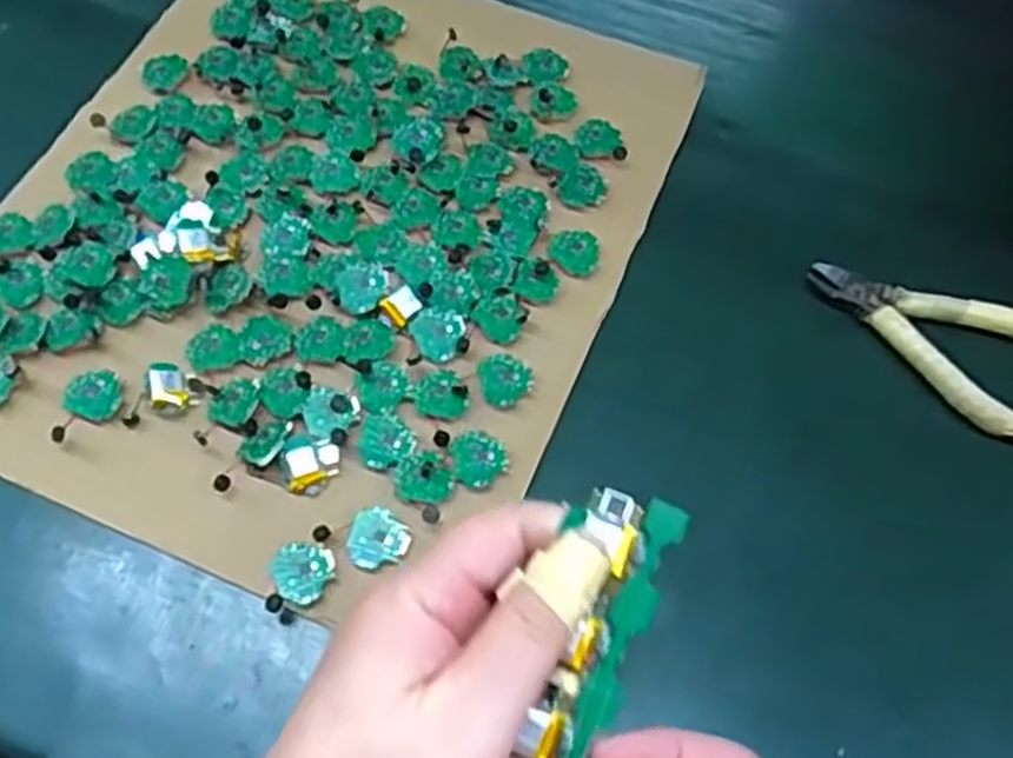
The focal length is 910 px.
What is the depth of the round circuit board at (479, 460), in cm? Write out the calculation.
Edges: (451, 460), (509, 460)
Real span ~ 2.5 cm
Span in the image = 509 - 451 = 58 px
Distance from the camera = focal length * real span / span in the image = 910 * 2.5 / 58 = 39.2 cm
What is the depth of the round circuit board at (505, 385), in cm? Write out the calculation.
Edges: (477, 376), (533, 377)
Real span ~ 2.5 cm
Span in the image = sqrt((533 - 477)**2 + (377 - 376)**2) = 56 px
Distance from the camera = focal length * real span / span in the image = 910 * 2.5 / 56 = 40.6 cm
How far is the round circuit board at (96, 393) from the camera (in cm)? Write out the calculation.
Edges: (62, 396), (123, 396)
Real span ~ 2.7 cm
Span in the image = 123 - 62 = 61 px
Distance from the camera = focal length * real span / span in the image = 910 * 2.7 / 61 = 40.3 cm
